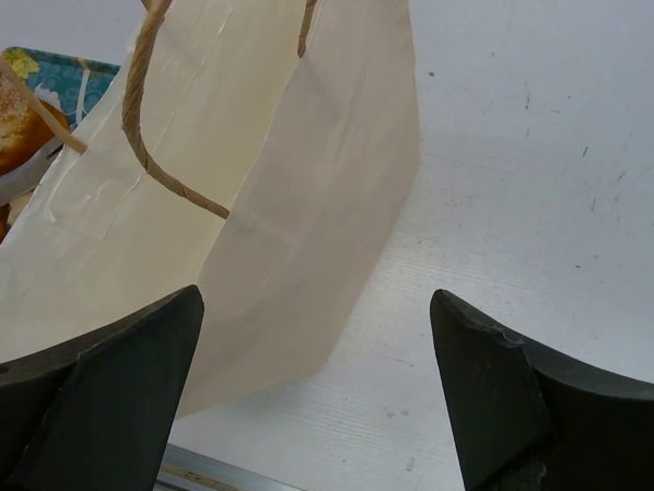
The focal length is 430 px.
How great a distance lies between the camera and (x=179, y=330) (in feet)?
0.43

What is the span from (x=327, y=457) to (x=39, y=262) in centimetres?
34.9

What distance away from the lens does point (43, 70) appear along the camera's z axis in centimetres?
56.3

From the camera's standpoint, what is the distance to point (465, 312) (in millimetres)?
120

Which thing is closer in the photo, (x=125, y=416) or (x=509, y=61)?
(x=125, y=416)

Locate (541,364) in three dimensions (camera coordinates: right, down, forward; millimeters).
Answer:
(42, 23, 83)

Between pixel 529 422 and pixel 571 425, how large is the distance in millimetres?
14

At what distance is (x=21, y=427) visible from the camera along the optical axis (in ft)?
0.21

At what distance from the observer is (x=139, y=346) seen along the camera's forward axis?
104 mm

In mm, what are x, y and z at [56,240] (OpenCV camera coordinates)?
(-133, -3, 211)

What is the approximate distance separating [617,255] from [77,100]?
66.1 cm

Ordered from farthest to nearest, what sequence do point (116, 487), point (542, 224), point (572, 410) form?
1. point (542, 224)
2. point (116, 487)
3. point (572, 410)

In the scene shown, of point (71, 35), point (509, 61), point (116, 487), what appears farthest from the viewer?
point (71, 35)

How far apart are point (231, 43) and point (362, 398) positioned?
1.162ft

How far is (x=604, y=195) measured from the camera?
449 mm

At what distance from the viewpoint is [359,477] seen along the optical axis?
0.44 meters

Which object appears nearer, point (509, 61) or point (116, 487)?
point (116, 487)

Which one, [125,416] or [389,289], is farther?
[389,289]

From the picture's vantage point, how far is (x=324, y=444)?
447mm

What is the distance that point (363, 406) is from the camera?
17.63 inches

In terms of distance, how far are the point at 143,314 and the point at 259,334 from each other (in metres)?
0.13

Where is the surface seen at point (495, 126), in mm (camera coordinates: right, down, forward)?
(189, -133, 476)

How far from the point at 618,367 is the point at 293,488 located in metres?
0.36
